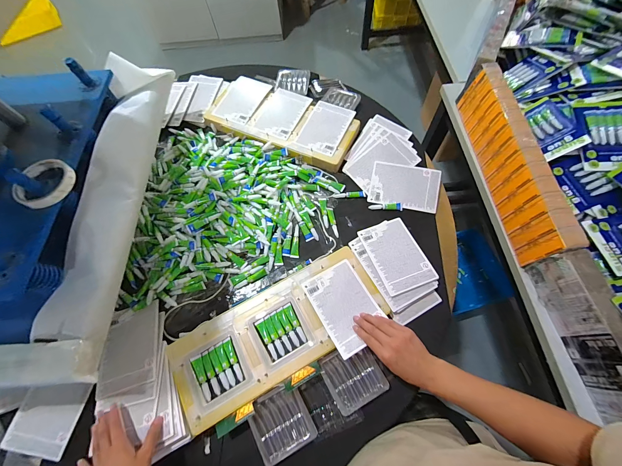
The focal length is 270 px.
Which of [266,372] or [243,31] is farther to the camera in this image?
[243,31]

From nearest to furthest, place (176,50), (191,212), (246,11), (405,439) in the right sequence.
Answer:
(405,439), (191,212), (246,11), (176,50)

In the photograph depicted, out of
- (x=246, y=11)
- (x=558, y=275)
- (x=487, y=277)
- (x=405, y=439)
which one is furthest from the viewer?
(x=246, y=11)

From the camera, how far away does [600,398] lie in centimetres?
46.8

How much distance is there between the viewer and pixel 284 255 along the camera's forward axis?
2.051ft

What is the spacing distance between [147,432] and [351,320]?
40.4cm

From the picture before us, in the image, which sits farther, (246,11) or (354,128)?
(246,11)

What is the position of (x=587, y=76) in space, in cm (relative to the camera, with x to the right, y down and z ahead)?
(65.4, -37.1, 63.3)

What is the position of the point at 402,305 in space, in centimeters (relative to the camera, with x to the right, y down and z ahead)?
(19.2, 15.2, 56.1)

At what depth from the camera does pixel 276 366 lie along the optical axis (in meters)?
0.51

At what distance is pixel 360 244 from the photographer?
62.8 centimetres

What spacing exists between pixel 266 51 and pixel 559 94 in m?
2.19

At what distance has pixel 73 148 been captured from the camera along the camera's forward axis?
0.50 m

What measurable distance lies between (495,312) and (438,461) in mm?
1124

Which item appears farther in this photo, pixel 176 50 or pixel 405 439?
pixel 176 50

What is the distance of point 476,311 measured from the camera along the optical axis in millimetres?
1247

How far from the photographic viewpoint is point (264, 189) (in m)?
0.67

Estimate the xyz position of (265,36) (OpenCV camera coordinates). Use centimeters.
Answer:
(-37.9, -164.0, 222.7)

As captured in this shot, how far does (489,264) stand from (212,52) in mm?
2585

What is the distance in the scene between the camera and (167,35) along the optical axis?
2.18m

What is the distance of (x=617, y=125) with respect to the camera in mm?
571

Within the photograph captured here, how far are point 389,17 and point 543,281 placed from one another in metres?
2.39

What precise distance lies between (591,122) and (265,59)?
2.19m
